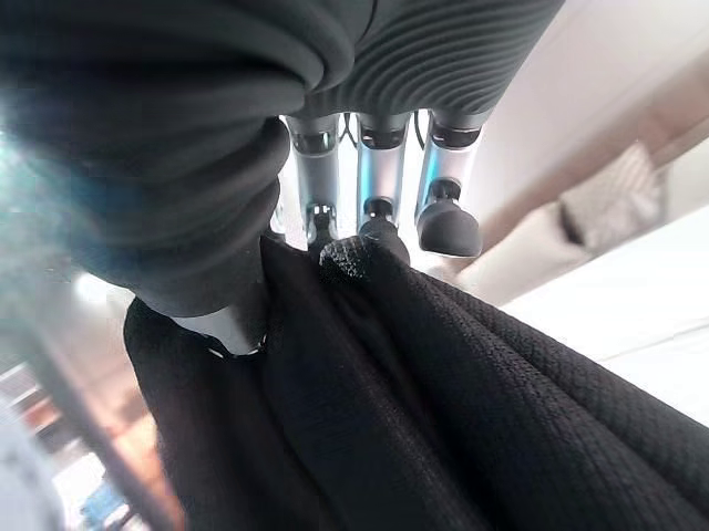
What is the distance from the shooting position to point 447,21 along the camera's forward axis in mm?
77

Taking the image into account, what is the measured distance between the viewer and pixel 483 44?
8.4 cm

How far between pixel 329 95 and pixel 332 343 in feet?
0.225

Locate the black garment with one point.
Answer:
(443,398)

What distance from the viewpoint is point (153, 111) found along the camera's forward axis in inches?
1.97

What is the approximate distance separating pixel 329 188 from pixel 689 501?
136 mm

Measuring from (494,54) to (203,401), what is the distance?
0.394 ft

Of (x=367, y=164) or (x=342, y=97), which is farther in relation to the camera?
(x=367, y=164)

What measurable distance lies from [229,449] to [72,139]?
75 mm

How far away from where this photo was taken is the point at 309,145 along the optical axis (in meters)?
0.127

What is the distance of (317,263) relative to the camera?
10.6 centimetres

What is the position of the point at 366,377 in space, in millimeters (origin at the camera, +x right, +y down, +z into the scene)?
(6, 21, 75)

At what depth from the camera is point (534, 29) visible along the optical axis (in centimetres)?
8.4

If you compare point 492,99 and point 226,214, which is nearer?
point 226,214

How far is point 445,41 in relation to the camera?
0.269 feet

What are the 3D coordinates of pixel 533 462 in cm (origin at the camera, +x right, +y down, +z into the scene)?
(3.7, 3.4, 6.5)

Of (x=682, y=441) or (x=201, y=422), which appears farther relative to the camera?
(x=201, y=422)

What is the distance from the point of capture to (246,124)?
62 millimetres
